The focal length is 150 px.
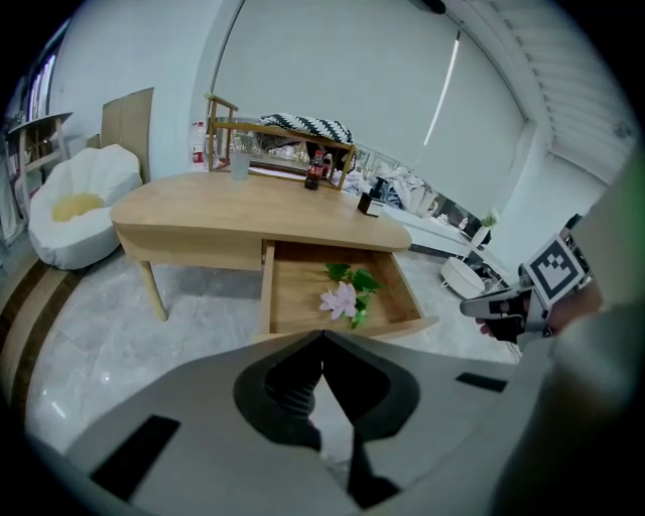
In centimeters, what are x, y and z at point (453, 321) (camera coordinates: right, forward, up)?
(93.7, 84.2, -46.1)

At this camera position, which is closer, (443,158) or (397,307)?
(397,307)

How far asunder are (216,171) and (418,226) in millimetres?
1626

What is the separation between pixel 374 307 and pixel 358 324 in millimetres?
81

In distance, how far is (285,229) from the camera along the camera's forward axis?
0.302 m

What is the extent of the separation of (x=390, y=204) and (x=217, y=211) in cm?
123.4

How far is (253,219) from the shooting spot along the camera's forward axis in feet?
0.993

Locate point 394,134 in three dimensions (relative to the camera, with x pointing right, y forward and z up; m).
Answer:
(0.583, 0.956, 0.986)

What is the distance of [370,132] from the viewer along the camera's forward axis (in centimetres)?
94.3

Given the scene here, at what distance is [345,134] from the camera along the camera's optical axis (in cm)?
57.9

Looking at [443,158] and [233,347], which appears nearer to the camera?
[233,347]

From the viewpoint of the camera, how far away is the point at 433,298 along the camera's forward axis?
998mm

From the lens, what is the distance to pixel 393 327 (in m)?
0.242

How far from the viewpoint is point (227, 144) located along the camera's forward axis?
27.22 inches

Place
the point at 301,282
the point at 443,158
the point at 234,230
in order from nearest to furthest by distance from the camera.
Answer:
the point at 234,230, the point at 301,282, the point at 443,158

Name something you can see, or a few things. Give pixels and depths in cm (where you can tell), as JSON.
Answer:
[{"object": "white beanbag", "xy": [76, 197]}, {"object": "cup", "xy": [240, 165], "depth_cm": 47.0}, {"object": "wooden coffee table", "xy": [252, 217], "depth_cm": 30.7}]

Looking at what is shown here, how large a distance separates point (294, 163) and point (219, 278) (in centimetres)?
95.3

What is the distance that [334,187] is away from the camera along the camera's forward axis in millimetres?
748
